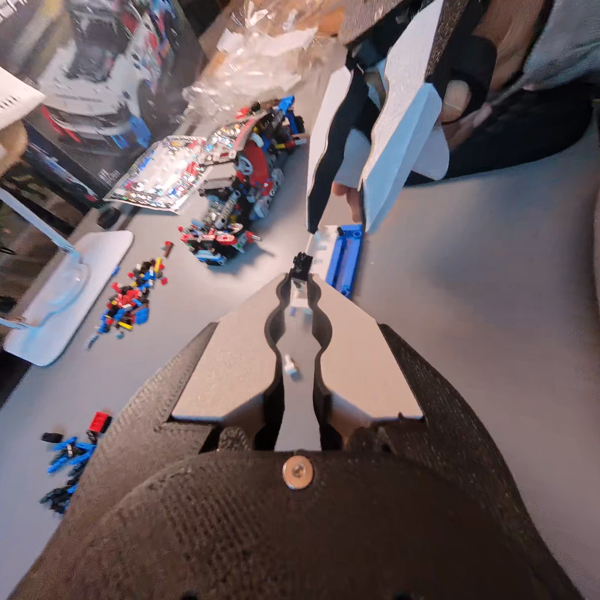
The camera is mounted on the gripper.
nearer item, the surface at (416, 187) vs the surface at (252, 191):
surface at (416, 187)
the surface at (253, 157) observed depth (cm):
30
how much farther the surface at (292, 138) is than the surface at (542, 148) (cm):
13
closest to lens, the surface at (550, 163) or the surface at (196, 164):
surface at (550, 163)
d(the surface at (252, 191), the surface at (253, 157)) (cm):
4
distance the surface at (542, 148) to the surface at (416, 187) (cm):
10
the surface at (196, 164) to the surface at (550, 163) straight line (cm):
46
